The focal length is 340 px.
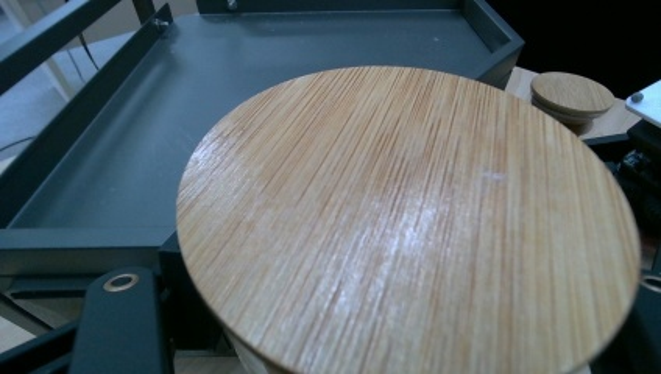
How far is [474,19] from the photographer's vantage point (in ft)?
0.968

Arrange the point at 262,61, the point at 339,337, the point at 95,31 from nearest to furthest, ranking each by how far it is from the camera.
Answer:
the point at 339,337
the point at 262,61
the point at 95,31

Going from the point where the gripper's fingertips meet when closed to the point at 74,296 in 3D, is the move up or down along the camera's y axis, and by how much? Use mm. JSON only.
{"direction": "down", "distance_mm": 35}

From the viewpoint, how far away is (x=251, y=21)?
317mm

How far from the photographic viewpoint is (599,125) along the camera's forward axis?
350 millimetres

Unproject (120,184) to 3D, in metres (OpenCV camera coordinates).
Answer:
(-0.107, -0.001, 0.173)

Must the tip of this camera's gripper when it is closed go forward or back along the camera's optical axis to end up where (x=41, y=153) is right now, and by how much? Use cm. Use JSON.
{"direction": "forward", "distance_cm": 5.9}

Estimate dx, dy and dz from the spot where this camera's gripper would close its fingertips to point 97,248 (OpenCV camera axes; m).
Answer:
(-0.092, 0.015, 0.005)

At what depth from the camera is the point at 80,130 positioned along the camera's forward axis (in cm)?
19.8

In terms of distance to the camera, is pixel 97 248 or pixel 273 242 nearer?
pixel 273 242

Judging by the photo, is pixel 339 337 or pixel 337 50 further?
pixel 337 50

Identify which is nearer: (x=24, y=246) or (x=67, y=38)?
(x=24, y=246)

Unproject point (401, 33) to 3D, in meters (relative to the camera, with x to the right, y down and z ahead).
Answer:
(0.064, -0.134, 0.294)

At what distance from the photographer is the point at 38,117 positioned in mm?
1612

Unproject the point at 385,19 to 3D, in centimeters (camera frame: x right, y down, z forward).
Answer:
(5.4, -15.7, 31.6)

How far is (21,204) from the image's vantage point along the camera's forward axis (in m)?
0.160

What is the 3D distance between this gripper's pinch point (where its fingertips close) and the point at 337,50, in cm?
20.0

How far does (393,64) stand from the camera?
0.258 m

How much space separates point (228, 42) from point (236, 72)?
5.4cm

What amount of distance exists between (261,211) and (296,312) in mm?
17

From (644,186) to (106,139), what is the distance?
31.4 centimetres

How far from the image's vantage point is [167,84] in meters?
0.238

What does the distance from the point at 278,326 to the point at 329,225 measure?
0.052ft

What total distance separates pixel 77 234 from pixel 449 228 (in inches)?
5.18

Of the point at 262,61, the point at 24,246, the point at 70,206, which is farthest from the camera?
the point at 262,61

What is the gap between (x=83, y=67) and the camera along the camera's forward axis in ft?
5.935
